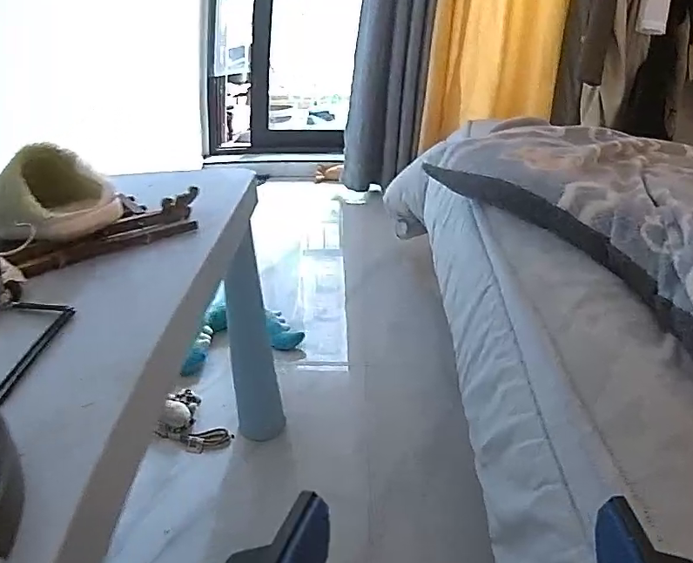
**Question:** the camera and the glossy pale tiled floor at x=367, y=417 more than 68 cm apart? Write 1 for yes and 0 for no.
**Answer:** 1

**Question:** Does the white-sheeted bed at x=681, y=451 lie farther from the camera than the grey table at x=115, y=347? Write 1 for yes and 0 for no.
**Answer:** 0

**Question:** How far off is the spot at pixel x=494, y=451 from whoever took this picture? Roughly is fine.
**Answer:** In this image, the depth of the spot at pixel x=494, y=451 is roughly 52 cm.

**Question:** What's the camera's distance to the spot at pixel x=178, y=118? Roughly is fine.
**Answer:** From the lens, the spot at pixel x=178, y=118 is about 193 cm away.

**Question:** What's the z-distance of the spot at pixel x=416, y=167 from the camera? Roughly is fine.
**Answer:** From the lens, the spot at pixel x=416, y=167 is about 127 cm away.

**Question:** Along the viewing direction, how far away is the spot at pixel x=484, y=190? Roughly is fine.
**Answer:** The distance from the camera to the spot at pixel x=484, y=190 is 73 cm.

